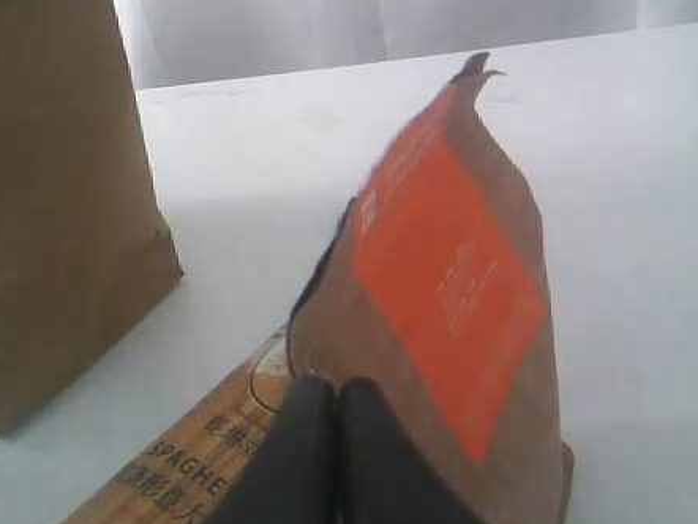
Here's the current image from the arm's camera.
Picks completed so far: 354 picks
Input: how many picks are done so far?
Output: 354 picks have been completed so far.
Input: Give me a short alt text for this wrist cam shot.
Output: Gripper facing packages on white surface
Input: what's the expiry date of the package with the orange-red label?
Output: Can't tell from the photo
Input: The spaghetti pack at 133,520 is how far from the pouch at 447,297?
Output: 17.9 centimeters
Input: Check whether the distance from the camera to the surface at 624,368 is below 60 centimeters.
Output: yes
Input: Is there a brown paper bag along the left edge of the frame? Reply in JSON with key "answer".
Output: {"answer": "yes"}
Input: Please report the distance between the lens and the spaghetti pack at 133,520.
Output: 30.3 centimeters
